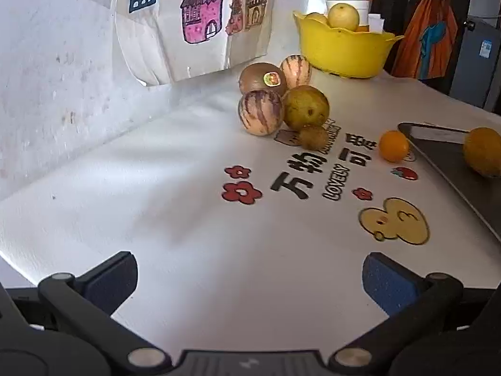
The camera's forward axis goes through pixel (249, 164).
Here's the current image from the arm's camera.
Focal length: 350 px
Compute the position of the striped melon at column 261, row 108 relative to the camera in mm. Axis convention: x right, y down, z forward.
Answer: (10, -58, 337)
